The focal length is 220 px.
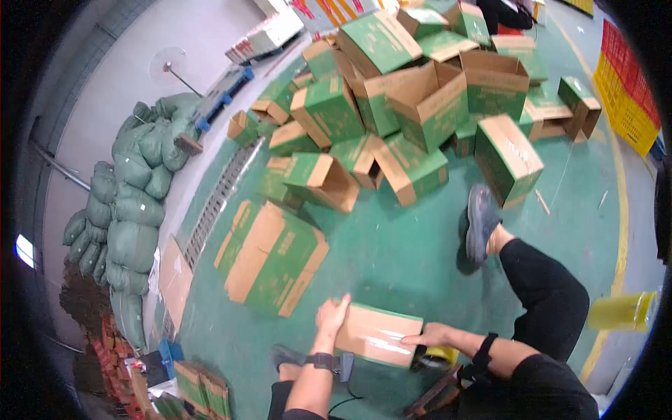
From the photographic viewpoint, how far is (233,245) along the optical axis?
2.791 ft

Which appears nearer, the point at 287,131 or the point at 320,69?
the point at 320,69

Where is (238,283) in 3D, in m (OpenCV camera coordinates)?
(-0.384, 0.265, 0.686)

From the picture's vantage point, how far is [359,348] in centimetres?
43.6

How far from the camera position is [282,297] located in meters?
0.778

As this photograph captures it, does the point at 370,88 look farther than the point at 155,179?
No

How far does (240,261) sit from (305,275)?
0.260m

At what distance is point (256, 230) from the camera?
0.705 meters

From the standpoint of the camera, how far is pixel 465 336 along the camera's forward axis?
30.7cm

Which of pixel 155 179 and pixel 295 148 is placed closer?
pixel 295 148

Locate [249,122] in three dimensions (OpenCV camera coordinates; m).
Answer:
(-0.744, -0.699, 1.474)

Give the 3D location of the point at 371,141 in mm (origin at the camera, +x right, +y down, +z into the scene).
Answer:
(108, -268, 800)

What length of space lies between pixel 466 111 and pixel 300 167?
626mm

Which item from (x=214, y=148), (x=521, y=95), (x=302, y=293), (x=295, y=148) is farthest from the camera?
(x=214, y=148)

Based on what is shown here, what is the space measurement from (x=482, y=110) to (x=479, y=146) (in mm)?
142

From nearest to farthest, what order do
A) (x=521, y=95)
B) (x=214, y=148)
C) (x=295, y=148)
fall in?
1. (x=521, y=95)
2. (x=295, y=148)
3. (x=214, y=148)

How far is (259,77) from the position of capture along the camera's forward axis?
83.05 inches

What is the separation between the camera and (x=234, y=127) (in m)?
1.290

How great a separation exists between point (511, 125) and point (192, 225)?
2.171 m

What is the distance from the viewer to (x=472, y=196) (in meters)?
0.576

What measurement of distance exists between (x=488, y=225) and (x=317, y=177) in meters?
0.564

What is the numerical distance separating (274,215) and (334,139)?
393 millimetres

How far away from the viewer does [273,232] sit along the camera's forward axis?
0.715 m
